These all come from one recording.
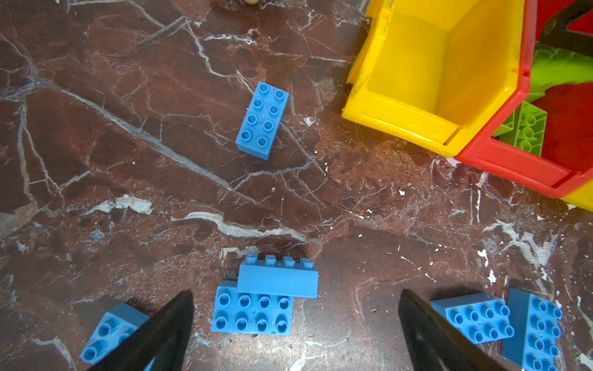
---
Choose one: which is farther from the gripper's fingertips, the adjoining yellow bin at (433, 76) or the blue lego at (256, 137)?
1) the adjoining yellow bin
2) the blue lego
1) the adjoining yellow bin
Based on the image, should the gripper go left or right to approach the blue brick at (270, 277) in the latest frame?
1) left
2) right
1) left
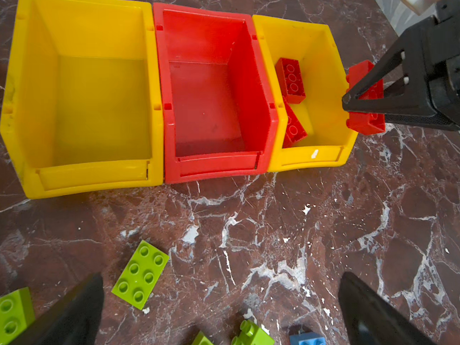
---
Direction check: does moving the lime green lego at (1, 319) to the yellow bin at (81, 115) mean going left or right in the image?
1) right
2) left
1) right
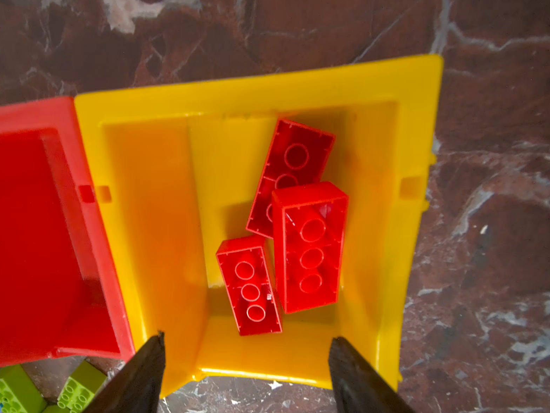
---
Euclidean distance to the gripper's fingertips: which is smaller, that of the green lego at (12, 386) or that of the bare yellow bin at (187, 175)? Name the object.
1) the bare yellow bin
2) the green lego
1) the bare yellow bin
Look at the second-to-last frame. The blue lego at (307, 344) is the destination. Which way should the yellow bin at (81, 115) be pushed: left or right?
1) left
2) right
2) right
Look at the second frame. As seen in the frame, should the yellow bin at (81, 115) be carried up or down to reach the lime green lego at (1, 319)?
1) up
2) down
2) down
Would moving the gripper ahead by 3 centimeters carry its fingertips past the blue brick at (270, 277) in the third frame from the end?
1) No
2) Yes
1) No
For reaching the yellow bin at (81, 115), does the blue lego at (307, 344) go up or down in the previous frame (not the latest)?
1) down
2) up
2) up
